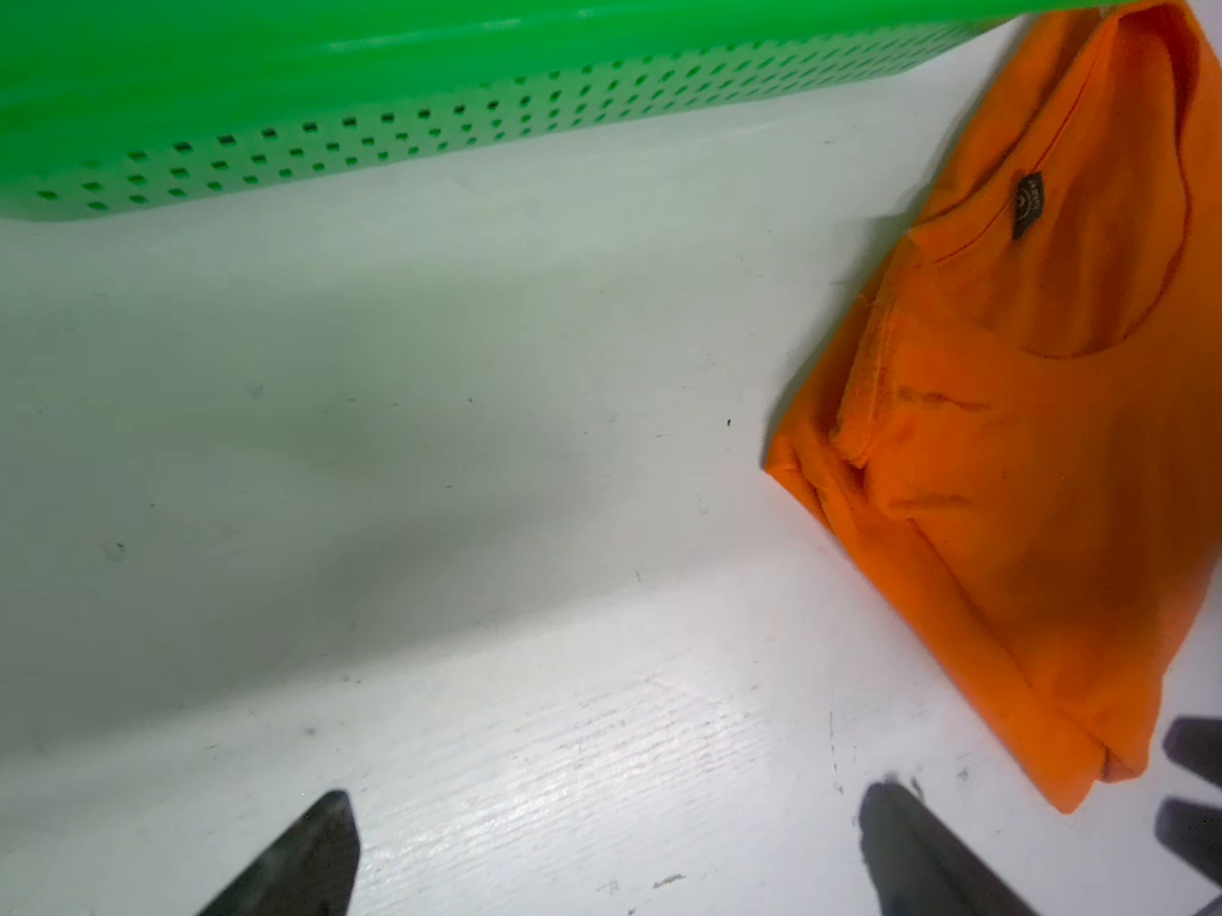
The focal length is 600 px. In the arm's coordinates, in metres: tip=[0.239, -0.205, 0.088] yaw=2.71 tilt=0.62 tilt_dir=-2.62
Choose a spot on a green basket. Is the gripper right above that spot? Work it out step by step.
Green basket: pixel (103, 94)
Spot straight below the gripper: (512, 675)
Error right in the picture ≈ -0.063 m
Error up in the picture ≈ 0.087 m
Picture right, in the arm's axes = (cos(yaw), sin(yaw)) = (cos(2.71), sin(2.71)) = (-0.908, 0.418)
Picture up, in the arm's axes = (-sin(yaw), cos(yaw)) = (-0.418, -0.908)
Move = error right · picture right + error up · picture up = -0.063 · (-0.908, 0.418) + 0.087 · (-0.418, -0.908) = (0.021, -0.105) m
Goal = tip + move = (0.239, -0.205) + (0.021, -0.105) = (0.260, -0.310) m
Length of the move = √(0.021² + (-0.105)²) = 0.107 m
Lined up (within 0.02 m)? 0.107 ≥ 0.02, so no
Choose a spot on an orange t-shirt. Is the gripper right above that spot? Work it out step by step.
Orange t-shirt: pixel (1018, 440)
Spot straight below the gripper: (512, 675)
Error right in the picture ≈ 0.188 m
Error up in the picture ≈ 0.065 m
Picture right, in the arm's axes = (cos(yaw), sin(yaw)) = (cos(2.71), sin(2.71)) = (-0.908, 0.418)
Picture up, in the arm's axes = (-sin(yaw), cos(yaw)) = (-0.418, -0.908)
Move = error right · picture right + error up · picture up = 0.188 · (-0.908, 0.418) + 0.065 · (-0.418, -0.908) = (-0.198, 0.020) m
Goal = tip + move = (0.239, -0.205) + (-0.198, 0.020) = (0.041, -0.185) m
Length of the move = √((-0.198)² + 0.020²) = 0.199 m
Lined up (within 0.02 m)? 0.199 ≥ 0.02, so no
